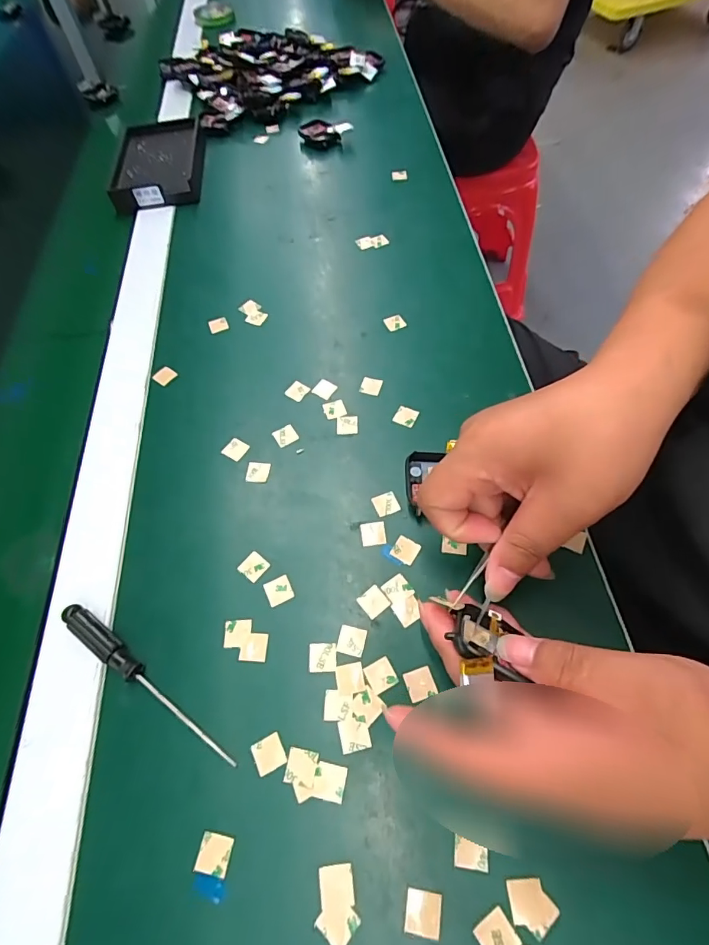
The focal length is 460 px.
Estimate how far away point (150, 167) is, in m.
0.503
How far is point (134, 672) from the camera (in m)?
0.247
